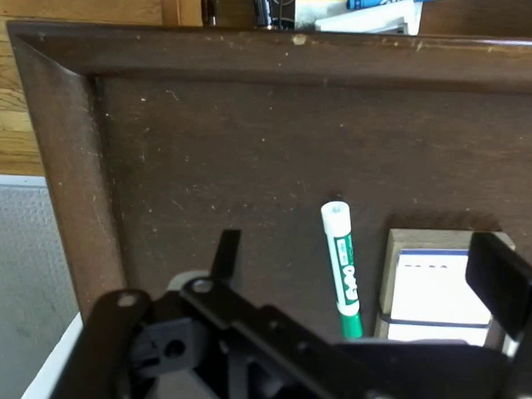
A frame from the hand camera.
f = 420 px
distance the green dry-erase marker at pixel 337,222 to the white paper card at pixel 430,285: 8.2 centimetres
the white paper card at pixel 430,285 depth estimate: 29.5 centimetres
